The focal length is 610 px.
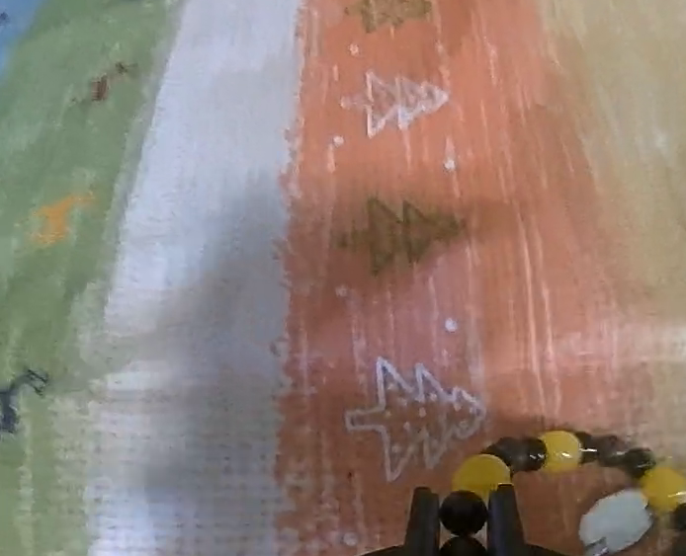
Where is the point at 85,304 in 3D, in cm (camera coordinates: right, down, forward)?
(-9.6, 0.7, 21.1)

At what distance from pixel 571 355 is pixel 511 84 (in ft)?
0.414

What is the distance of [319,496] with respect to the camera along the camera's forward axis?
0.551ft

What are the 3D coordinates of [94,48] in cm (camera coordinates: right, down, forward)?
(-14.1, -12.8, 30.0)

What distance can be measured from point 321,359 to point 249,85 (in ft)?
0.448

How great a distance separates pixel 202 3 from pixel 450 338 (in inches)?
9.20

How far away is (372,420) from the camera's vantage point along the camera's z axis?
17.9 centimetres

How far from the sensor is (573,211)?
0.207 metres

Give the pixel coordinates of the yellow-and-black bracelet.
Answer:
(560, 452)

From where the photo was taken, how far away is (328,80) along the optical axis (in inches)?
10.06

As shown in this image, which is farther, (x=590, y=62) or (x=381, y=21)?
(x=381, y=21)

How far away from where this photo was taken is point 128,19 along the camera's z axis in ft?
1.014

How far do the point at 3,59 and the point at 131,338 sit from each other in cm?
24.7

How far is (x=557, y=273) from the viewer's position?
195 mm

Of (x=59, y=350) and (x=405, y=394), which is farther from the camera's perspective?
(x=59, y=350)

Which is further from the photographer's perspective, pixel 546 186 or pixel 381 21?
pixel 381 21

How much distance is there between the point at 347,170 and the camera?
0.749ft

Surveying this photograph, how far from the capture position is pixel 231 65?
0.269m
